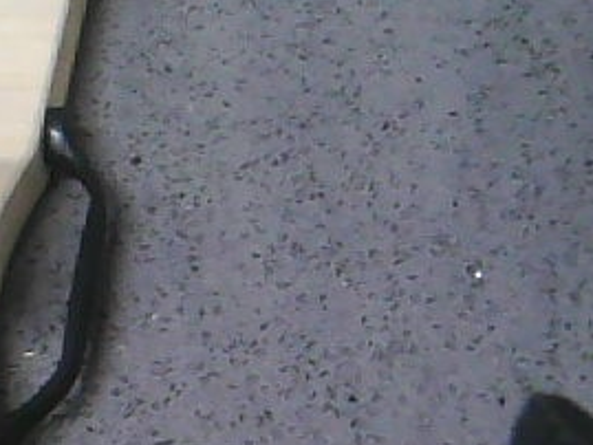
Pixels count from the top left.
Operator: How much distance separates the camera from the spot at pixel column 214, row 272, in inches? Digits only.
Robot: 11.2
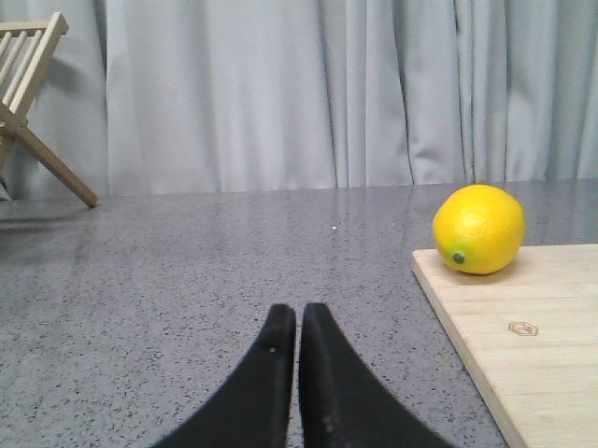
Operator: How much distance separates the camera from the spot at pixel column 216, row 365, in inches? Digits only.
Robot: 12.0
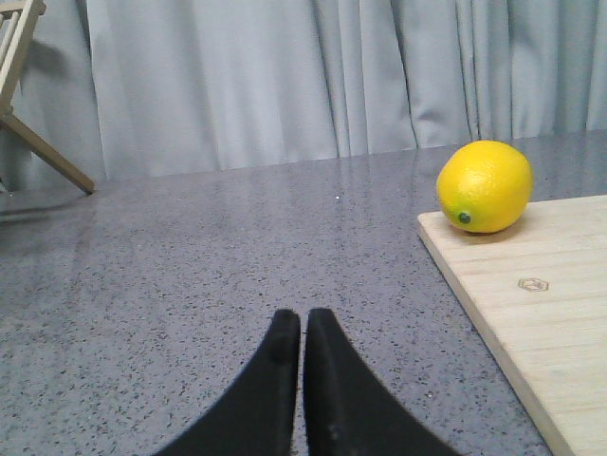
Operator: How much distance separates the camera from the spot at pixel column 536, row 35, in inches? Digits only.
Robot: 26.7
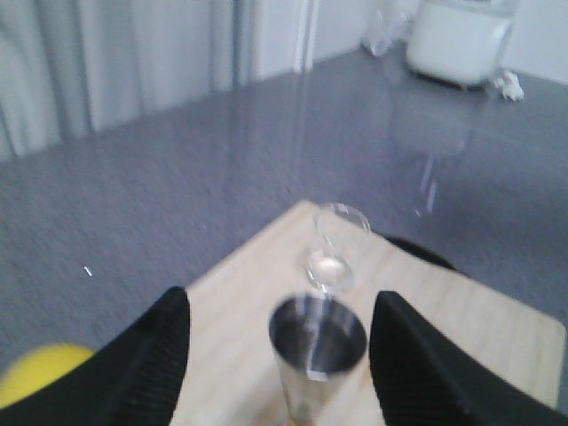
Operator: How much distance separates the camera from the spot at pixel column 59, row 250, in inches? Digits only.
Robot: 16.6
